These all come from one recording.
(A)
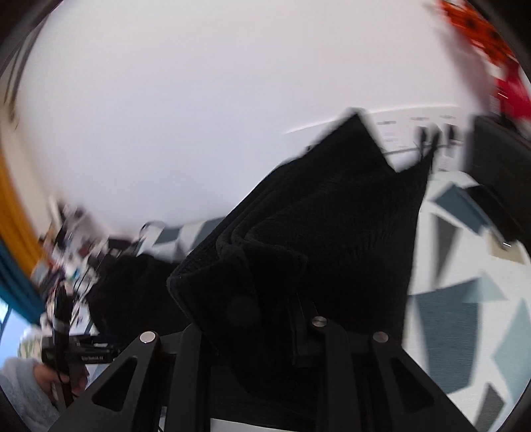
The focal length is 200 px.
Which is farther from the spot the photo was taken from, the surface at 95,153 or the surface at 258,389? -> The surface at 95,153
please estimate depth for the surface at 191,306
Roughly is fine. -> Roughly 7cm
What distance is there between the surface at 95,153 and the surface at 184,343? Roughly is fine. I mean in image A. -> Roughly 70cm
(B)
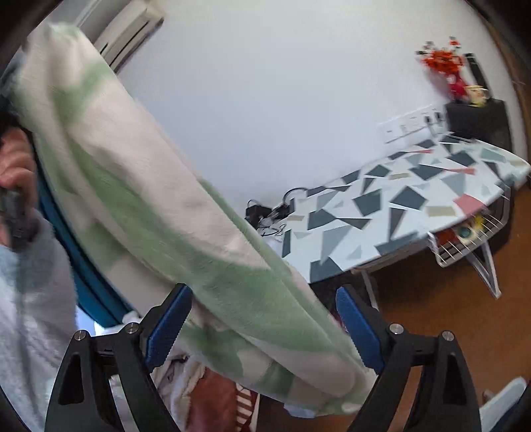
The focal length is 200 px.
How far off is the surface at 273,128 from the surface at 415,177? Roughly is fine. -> Roughly 61cm
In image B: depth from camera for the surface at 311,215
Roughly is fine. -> Roughly 71cm
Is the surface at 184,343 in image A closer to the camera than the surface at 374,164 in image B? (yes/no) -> Yes
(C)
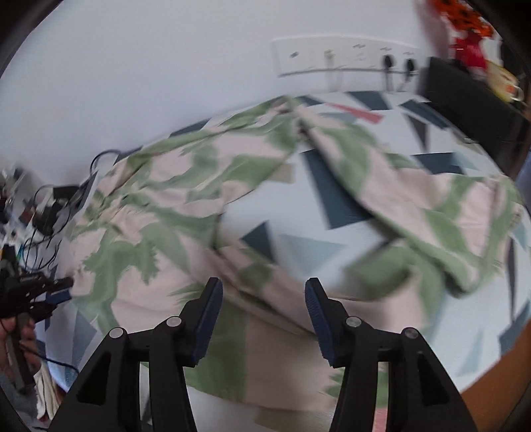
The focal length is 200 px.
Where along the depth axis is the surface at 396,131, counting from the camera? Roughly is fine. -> Roughly 26cm
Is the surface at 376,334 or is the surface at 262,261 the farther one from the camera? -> The surface at 262,261
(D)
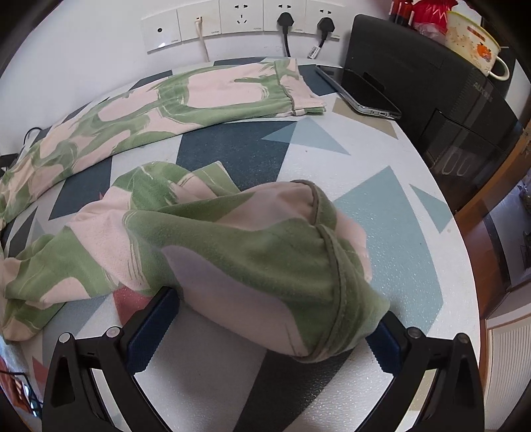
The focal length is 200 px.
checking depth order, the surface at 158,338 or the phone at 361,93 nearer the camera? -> The surface at 158,338
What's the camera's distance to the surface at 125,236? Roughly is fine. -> Roughly 9cm
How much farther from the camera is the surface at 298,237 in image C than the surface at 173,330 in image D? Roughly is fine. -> 11cm
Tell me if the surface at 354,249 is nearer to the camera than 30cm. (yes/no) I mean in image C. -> Yes
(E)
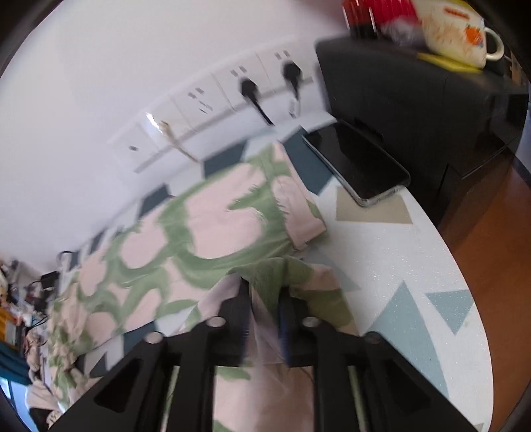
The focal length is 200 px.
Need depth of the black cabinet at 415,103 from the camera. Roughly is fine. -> Roughly 12cm
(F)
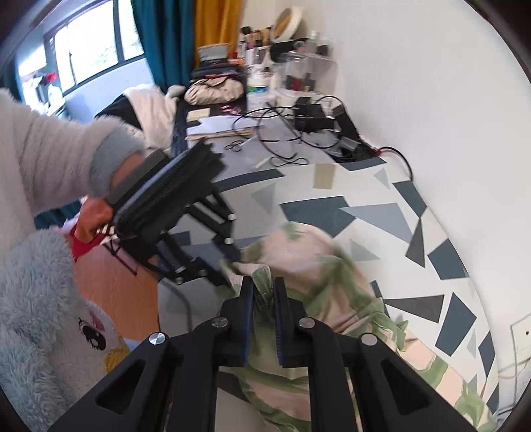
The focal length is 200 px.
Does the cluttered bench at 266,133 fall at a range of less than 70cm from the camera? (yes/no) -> Yes
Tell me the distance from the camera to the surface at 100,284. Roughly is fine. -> Roughly 83cm
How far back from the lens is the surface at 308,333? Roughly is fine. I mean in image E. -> Roughly 7cm
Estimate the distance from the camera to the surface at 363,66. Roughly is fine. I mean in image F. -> Roughly 37cm
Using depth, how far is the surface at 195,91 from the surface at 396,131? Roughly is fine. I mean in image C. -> Roughly 39cm
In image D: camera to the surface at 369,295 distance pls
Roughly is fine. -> Roughly 7cm
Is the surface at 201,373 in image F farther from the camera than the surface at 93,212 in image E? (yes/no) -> No
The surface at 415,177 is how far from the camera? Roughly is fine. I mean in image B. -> Roughly 51cm
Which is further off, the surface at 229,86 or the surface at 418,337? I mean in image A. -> The surface at 229,86
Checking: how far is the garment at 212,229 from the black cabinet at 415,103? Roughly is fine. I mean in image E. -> Roughly 25cm
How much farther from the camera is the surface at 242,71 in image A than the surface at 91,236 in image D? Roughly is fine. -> 20cm
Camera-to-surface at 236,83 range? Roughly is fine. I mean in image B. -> Roughly 74cm
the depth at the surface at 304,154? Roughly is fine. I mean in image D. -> Roughly 16cm
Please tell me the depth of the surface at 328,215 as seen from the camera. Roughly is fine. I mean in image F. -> Roughly 32cm
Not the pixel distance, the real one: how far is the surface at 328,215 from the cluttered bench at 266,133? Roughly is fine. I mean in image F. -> Roughly 26cm
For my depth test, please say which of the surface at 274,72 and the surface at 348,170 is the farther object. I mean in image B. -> The surface at 348,170
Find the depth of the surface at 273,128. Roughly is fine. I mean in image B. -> Roughly 82cm
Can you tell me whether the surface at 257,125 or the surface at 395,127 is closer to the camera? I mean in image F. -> The surface at 395,127
